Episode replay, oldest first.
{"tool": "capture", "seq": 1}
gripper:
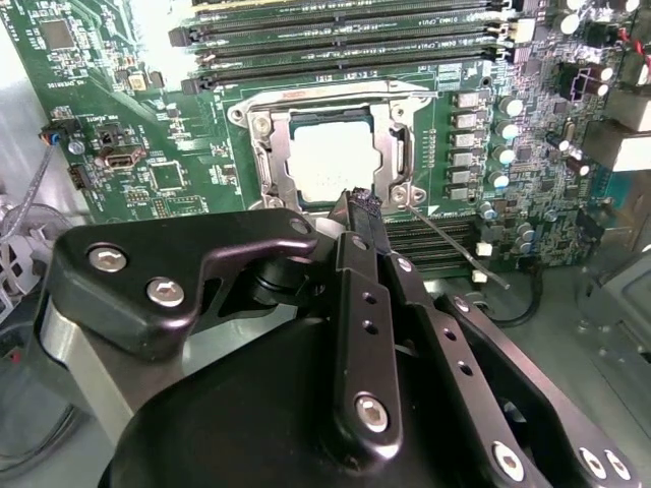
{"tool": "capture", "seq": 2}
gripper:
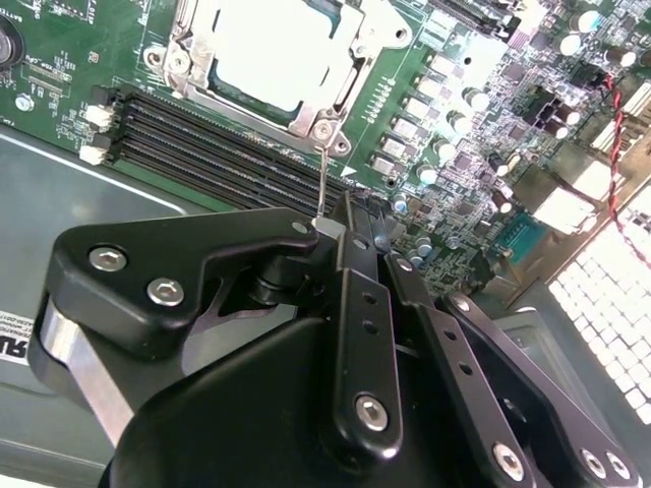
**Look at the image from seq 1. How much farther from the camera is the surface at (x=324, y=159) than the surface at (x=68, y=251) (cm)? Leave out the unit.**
13.8

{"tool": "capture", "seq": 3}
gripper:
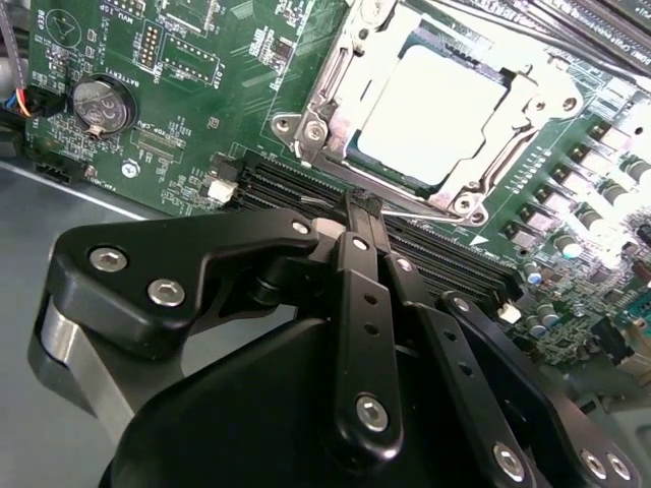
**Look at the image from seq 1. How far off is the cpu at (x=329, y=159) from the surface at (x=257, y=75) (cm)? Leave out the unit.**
5.3

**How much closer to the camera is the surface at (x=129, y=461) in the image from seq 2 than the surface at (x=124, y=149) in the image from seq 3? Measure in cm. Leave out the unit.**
11.9

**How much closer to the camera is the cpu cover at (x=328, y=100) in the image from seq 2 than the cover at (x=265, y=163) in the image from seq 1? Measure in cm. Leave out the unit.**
3.2

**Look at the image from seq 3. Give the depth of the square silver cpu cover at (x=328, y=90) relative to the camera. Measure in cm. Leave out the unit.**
14.6

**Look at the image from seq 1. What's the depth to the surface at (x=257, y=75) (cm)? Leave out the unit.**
19.3

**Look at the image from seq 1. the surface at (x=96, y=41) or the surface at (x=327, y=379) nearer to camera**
surface at (x=327, y=379)

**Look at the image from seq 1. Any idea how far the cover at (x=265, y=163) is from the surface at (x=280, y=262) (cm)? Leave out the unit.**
11.7

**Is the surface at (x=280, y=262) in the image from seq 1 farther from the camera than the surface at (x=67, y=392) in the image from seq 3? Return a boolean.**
true

